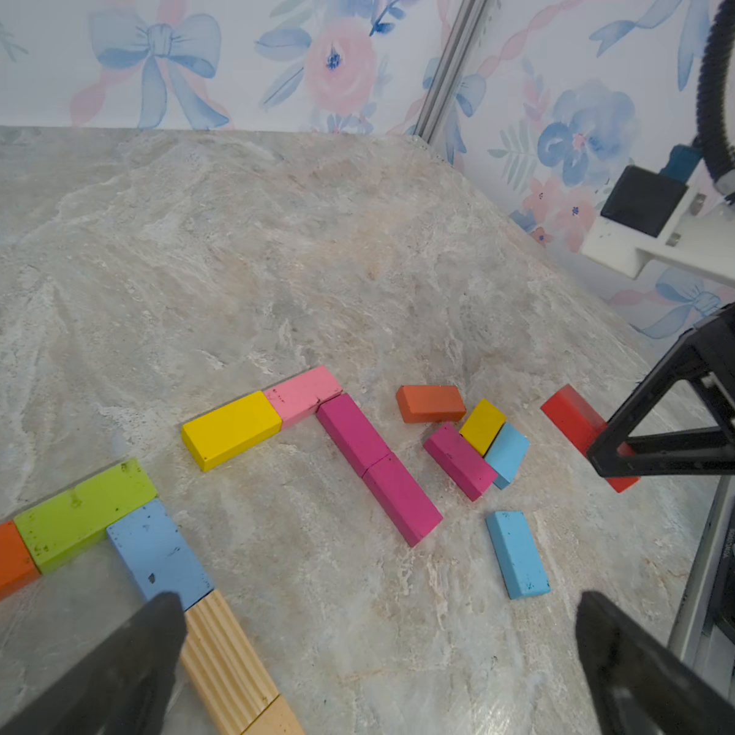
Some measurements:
Along the approach direction, how far is the pink block near (449, 448) past the fingertips? Roughly is fine. Tell me briefly.
8 in or so.
Which is closer, the blue block near (163, 565) or the green block near (61, 527), to the gripper fingertips? Answer in a sentence.
The blue block is closer.
Is the yellow block near (220, 435) beyond where the jaws end up after a 10 in advance along their pointing direction?
no
